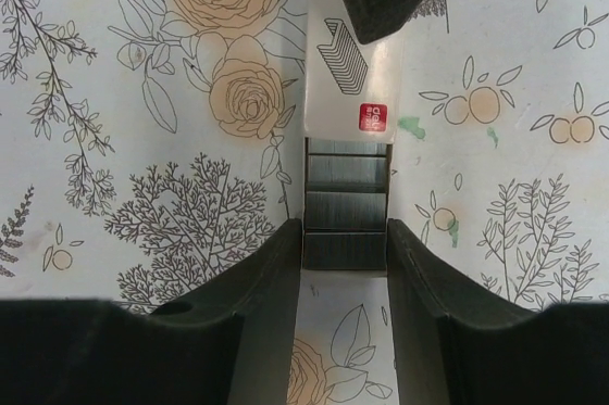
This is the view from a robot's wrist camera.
The axial distance from the jaws to the small white box located at (353, 77) is 1 inch.
